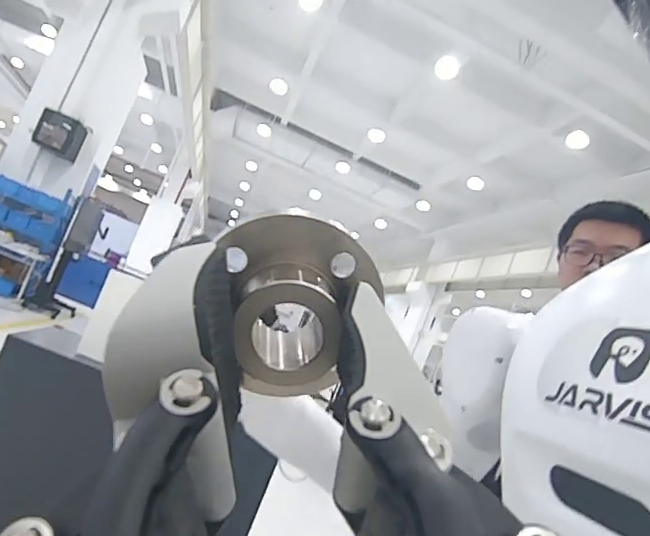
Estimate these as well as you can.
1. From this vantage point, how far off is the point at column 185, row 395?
0.09 m
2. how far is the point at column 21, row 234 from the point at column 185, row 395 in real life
6.73 m
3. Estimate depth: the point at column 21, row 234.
5.64 m
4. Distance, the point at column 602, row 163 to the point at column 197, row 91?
5.29 m
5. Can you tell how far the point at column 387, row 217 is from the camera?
8.03 m
